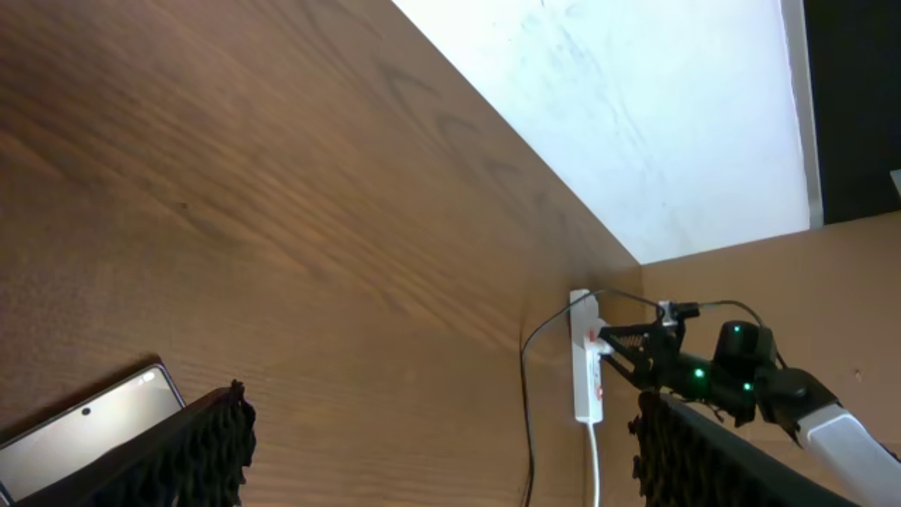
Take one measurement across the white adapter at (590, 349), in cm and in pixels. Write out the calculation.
Physical span ≈ 19.5 cm
Edges: (588, 297), (595, 423)
Apparent span = √((595 - 588)² + (423 - 297)²) = 126 px
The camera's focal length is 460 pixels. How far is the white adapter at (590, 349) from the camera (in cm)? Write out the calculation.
Distance = focal length · physical span / apparent span = 460 · 19.5 / 126 = 71.2 cm
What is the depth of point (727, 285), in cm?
102.3
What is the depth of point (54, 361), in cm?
22.9
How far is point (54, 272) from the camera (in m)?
0.236
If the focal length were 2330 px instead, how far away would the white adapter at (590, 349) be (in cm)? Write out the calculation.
Distance = focal length · physical span / apparent span = 2330 · 19.5 / 126 = 360.6 cm
